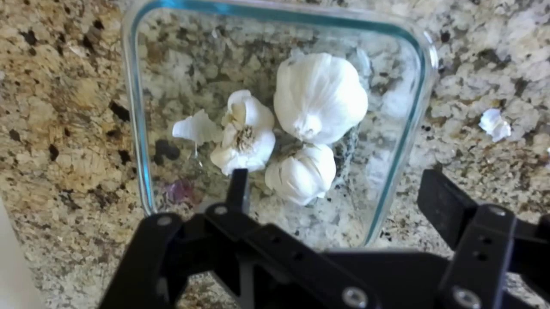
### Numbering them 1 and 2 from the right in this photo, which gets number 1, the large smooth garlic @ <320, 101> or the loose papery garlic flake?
The large smooth garlic.

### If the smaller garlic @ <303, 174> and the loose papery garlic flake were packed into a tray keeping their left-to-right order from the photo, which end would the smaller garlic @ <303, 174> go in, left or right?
Right.

